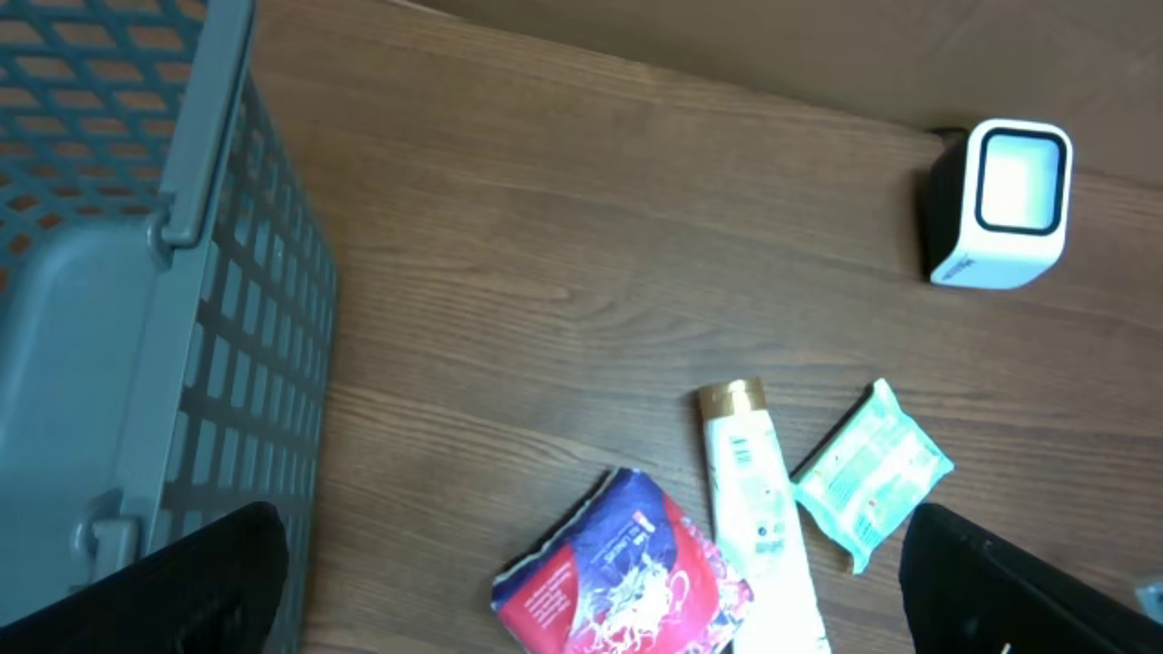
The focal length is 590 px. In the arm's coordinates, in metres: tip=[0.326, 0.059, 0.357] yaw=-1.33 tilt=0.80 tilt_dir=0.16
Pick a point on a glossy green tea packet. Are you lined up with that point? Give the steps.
Glossy green tea packet: pixel (869, 475)
Going straight down, the gripper lands at: (537, 535)
Gap right in the image ≈ 0.251 m
Gap up in the image ≈ 0.045 m
Image right, in the arm's axes = (cos(yaw), sin(yaw)) = (cos(-1.33), sin(-1.33)) = (0.238, -0.971)
Image up, in the arm's axes = (-sin(yaw), cos(yaw)) = (0.971, 0.238)
Move = gap right × image right + gap up × image up = 0.251 × (0.238, -0.971) + 0.045 × (0.971, 0.238) = (0.103, -0.233) m
Goal = tip + move = (0.326, 0.059) + (0.103, -0.233) = (0.429, -0.174) m
Distance to move = √(0.103² + (-0.233)²) = 0.255 m
Lined up (within 0.02 m)? 0.255 ≥ 0.02, so no
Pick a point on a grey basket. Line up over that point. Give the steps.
Grey basket: pixel (168, 264)
Going straight down, the gripper lands at: (537, 535)
Gap right in the image ≈ -0.134 m
Gap up in the image ≈ 0.086 m
Image right, in the arm's axes = (cos(yaw), sin(yaw)) = (cos(-1.33), sin(-1.33)) = (0.238, -0.971)
Image up, in the arm's axes = (-sin(yaw), cos(yaw)) = (0.971, 0.238)
Move = gap right × image right + gap up × image up = -0.134 × (0.238, -0.971) + 0.086 × (0.971, 0.238) = (0.052, 0.151) m
Goal = tip + move = (0.326, 0.059) + (0.052, 0.151) = (0.378, 0.210) m
Distance to move = √(0.052² + 0.151²) = 0.160 m
Lined up already (within 0.02 m)? 0.160 ≥ 0.02, so no
